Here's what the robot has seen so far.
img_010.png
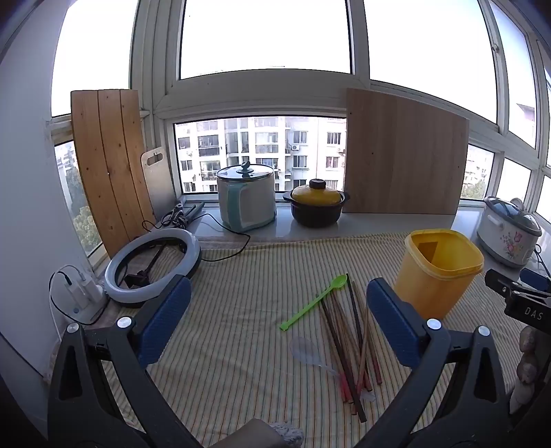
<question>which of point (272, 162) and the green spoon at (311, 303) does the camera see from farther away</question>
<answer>point (272, 162)</answer>
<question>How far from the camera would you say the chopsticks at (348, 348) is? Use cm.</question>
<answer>26.6</answer>
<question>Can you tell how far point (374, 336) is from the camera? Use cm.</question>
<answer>27.9</answer>
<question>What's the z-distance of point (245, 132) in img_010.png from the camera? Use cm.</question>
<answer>68.5</answer>
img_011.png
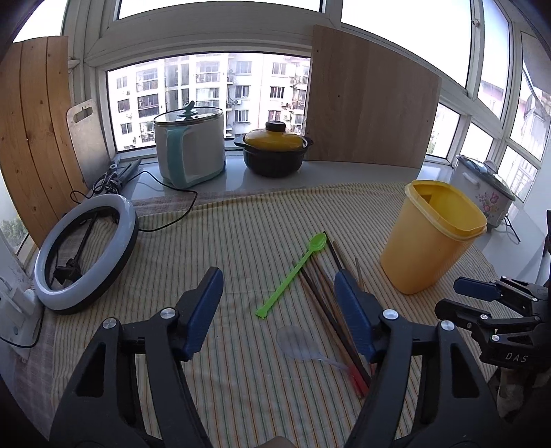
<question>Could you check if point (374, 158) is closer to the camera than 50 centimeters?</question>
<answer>no</answer>
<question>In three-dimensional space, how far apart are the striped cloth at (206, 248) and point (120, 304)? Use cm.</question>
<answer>15.7</answer>
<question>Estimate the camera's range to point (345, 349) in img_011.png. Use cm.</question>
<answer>20.5</answer>
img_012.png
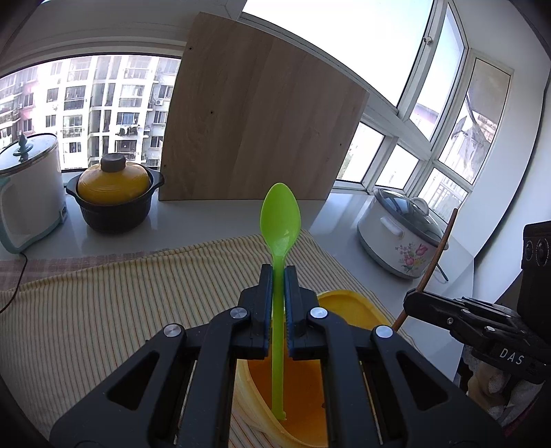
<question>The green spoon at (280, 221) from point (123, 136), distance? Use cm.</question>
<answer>47.8</answer>
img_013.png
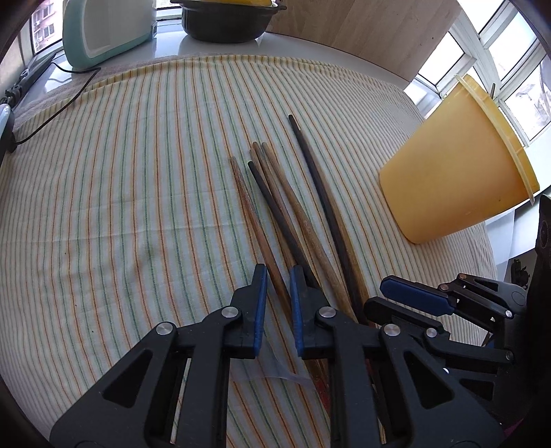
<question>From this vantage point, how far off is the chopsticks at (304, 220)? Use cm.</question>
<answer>15.0</answer>
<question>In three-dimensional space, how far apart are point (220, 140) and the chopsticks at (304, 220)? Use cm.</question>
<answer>9.1</answer>
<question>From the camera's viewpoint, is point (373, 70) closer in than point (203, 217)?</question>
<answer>no</answer>
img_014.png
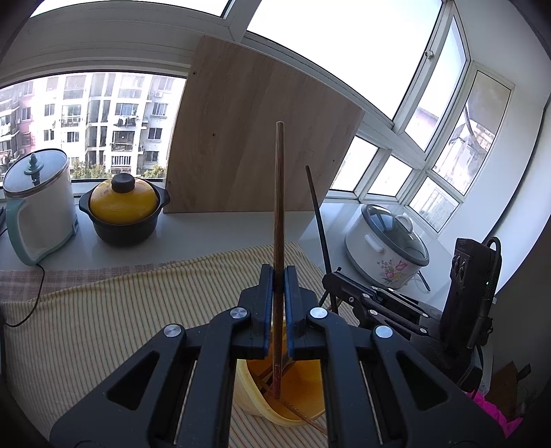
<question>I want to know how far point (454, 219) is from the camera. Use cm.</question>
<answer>120.0</answer>
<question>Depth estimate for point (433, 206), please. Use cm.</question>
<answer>137.2</answer>
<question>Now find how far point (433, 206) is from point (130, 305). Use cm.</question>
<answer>188.1</answer>
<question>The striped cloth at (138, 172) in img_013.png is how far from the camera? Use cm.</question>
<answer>12.7</answer>
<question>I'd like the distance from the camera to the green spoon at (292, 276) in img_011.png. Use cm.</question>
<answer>27.9</answer>
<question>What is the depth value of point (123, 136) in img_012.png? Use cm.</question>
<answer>37.8</answer>
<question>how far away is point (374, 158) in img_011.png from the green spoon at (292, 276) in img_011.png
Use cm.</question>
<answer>56.0</answer>
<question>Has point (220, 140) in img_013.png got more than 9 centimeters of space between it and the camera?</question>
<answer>yes</answer>
